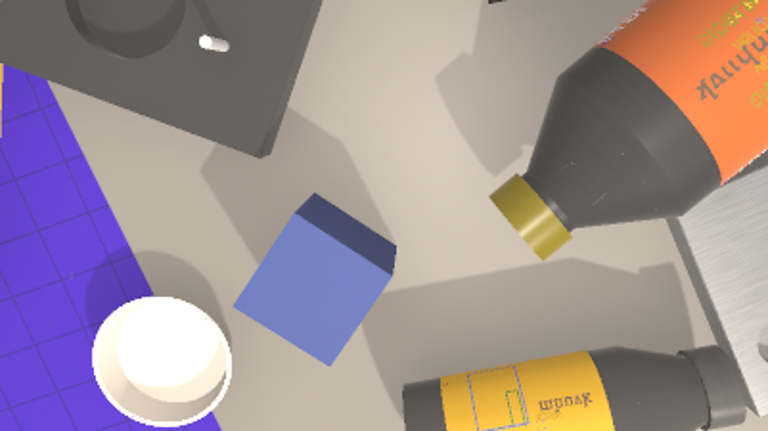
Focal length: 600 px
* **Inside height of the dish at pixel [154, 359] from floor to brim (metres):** 0.011
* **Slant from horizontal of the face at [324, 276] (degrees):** 0
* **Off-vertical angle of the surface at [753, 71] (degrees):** 89
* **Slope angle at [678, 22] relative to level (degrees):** 49
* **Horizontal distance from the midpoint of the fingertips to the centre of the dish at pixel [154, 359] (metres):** 0.107
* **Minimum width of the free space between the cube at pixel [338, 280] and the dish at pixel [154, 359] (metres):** 0.023
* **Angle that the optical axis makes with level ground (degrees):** 77
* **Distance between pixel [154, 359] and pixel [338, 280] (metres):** 0.101
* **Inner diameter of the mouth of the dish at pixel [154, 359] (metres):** 0.052
